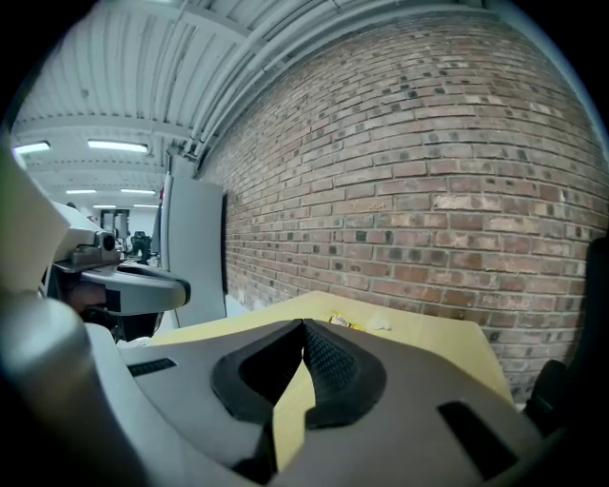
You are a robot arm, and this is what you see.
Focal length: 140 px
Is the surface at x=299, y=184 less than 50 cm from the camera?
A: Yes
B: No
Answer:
B
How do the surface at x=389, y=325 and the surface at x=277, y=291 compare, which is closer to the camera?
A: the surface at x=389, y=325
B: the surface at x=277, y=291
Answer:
A
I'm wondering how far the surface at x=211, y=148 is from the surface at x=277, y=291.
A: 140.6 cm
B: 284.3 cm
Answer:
B
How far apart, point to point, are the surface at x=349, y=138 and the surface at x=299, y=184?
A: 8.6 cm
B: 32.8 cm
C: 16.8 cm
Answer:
B
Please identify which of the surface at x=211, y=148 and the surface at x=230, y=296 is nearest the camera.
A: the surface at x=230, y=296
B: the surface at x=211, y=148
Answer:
A
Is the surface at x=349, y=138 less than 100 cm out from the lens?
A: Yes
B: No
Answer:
A
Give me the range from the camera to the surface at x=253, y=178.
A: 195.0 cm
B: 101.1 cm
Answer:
B
